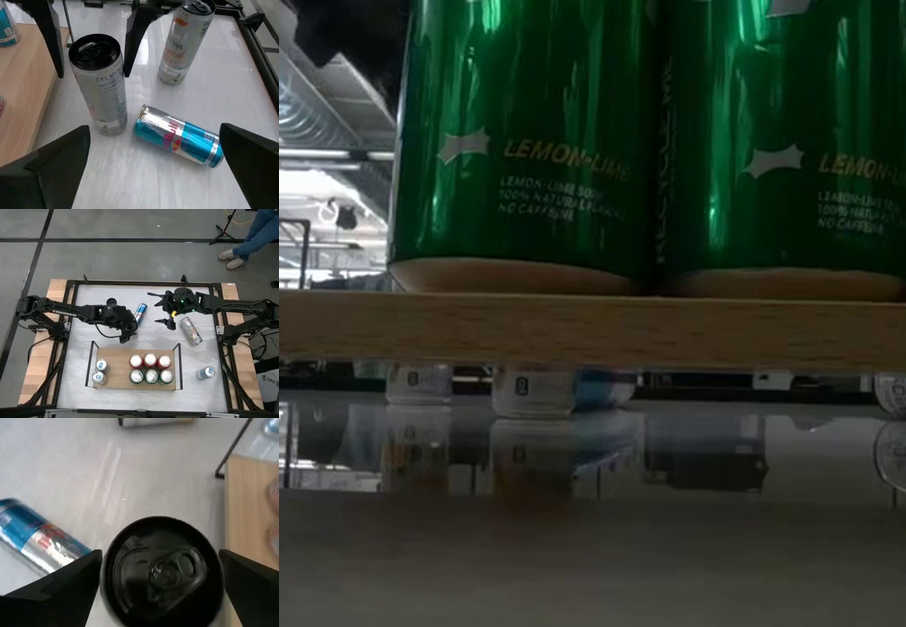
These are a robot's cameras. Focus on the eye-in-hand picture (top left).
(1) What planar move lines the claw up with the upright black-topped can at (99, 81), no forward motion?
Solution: 4.9 centimeters to the left, 0.9 centimeters up.
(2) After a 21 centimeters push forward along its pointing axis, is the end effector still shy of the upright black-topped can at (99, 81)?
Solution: No.
